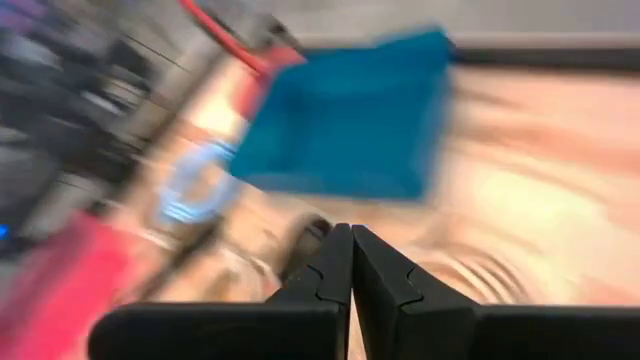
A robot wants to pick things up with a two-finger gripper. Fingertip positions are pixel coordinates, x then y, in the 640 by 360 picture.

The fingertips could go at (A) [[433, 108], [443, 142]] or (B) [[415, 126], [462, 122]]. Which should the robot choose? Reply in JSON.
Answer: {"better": "B", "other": "finger_hits_object"}

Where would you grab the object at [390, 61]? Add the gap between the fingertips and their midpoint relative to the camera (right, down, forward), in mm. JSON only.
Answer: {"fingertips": [[304, 205], [325, 167]], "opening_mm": 52, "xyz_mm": [-7, 5, 376]}

